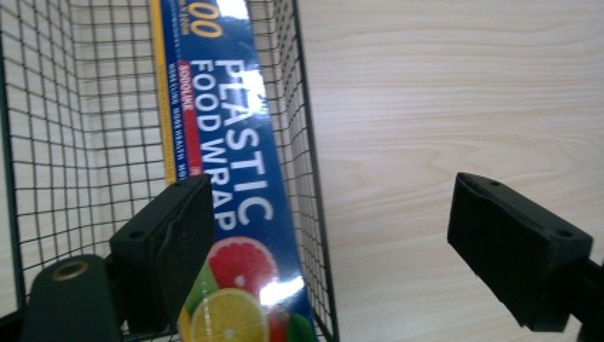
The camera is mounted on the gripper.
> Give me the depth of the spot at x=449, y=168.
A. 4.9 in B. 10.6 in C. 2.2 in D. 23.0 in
B.
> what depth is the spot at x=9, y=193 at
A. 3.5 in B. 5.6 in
B.
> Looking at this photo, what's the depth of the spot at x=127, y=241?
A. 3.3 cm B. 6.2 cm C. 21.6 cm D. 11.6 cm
B.
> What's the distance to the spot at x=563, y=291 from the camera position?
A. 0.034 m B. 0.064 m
B.
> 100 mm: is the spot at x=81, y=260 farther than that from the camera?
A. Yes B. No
B.
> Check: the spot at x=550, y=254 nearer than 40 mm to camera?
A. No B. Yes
A.
